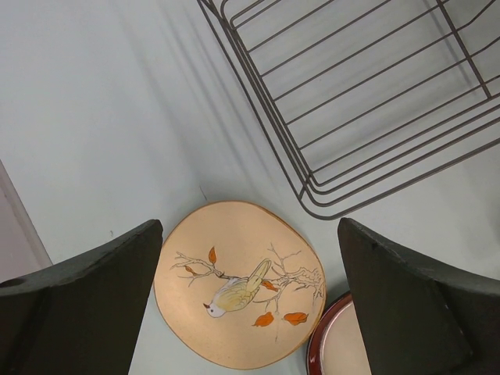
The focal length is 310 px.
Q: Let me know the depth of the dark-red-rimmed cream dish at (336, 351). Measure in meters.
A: About 0.361m.
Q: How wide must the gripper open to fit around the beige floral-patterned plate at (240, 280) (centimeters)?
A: About 20.1cm.
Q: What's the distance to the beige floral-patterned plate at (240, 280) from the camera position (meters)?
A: About 0.373m.
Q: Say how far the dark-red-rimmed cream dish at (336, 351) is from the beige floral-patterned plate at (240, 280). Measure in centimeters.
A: About 14.1cm.
